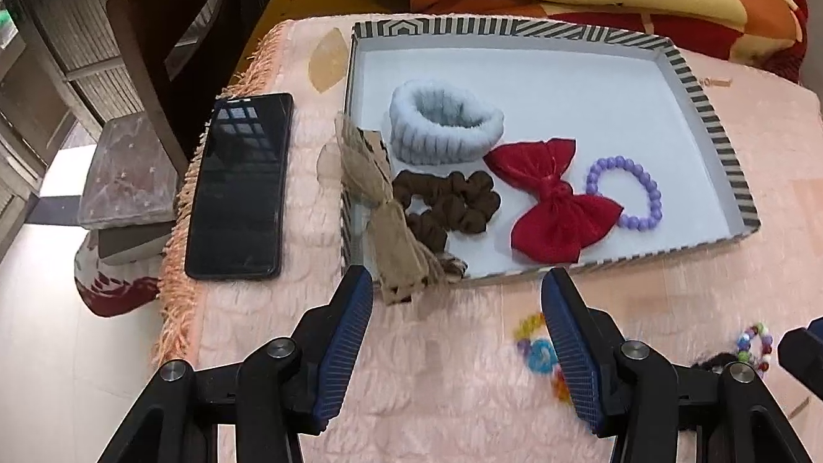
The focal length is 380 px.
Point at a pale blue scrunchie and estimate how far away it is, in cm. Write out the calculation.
Location: (444, 127)
Opposite edges: (439, 80), (446, 164)
Size in the image = √((446 − 439)² + (164 − 80)²) = 84 px
Real size ≈ 5.9 cm
Depth = focal length × real size / size in the image = 380 × 5.9 / 84 = 26.7 cm
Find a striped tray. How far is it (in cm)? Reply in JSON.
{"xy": [714, 127], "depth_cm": 30.0}
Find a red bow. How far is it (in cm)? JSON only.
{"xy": [554, 205], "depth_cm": 25.5}
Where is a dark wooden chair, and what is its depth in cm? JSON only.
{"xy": [168, 27], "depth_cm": 27.9}
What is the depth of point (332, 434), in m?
0.185
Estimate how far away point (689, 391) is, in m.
0.064
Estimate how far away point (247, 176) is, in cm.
25.6
